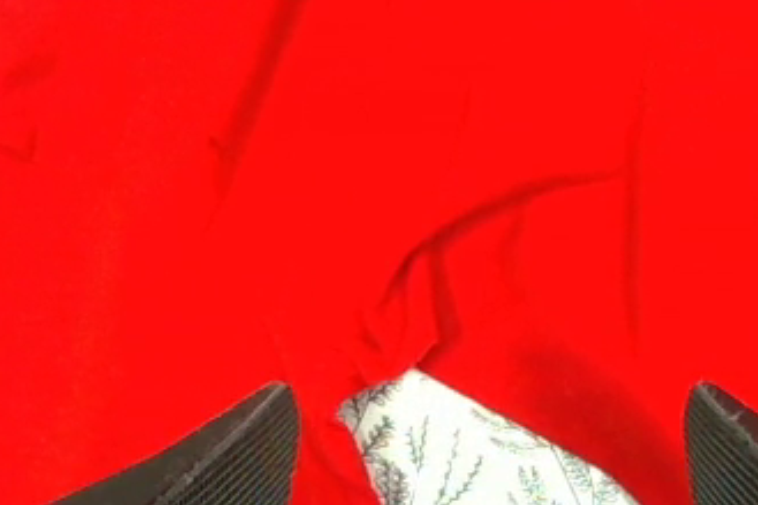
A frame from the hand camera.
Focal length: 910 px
can u tell if the red cloth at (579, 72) is left or right of gripper
Reply in plain English.
Answer:
For the red cloth, it's right.
Determine if the end effector, advanced 10 cm along its pointing direction, would still be short of the red cloth.
Answer:
yep
